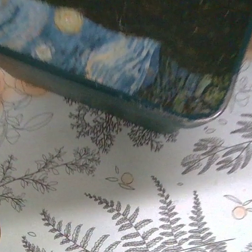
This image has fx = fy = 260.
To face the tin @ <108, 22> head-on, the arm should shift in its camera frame up.
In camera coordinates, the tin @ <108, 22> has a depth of 4 inches.
